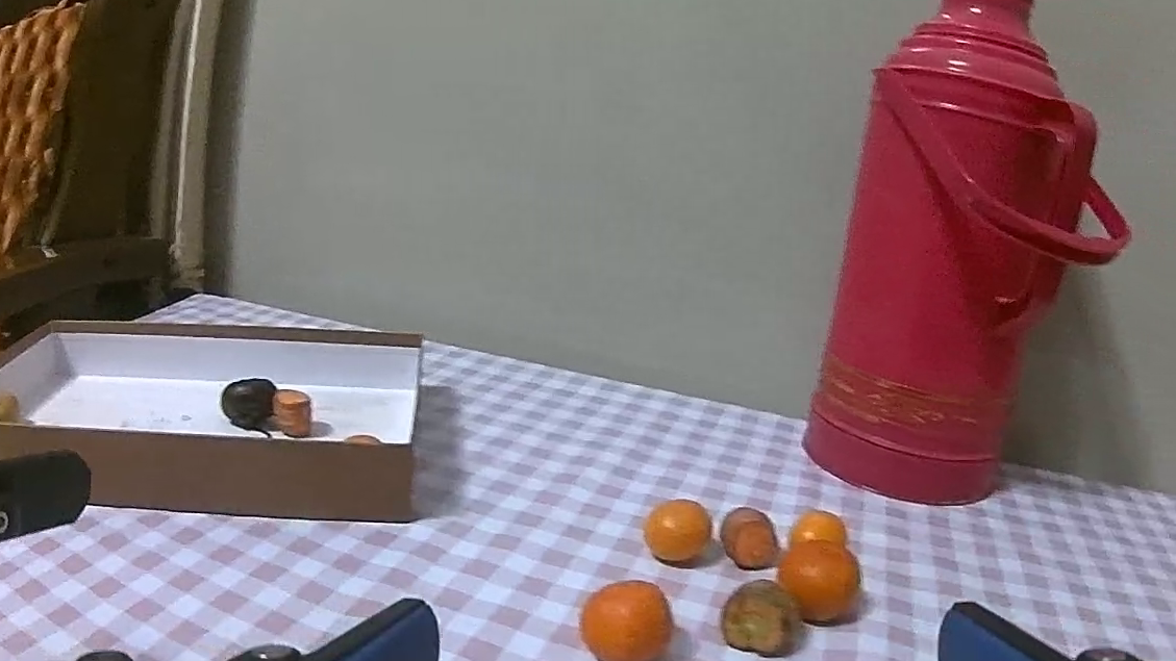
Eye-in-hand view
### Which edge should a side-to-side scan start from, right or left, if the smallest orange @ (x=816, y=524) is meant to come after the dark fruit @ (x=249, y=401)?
left

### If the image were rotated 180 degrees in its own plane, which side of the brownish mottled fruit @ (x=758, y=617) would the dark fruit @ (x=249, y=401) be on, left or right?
right

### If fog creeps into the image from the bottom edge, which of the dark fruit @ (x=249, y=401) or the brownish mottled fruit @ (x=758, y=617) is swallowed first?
the brownish mottled fruit

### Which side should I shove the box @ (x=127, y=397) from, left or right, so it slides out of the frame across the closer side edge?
right

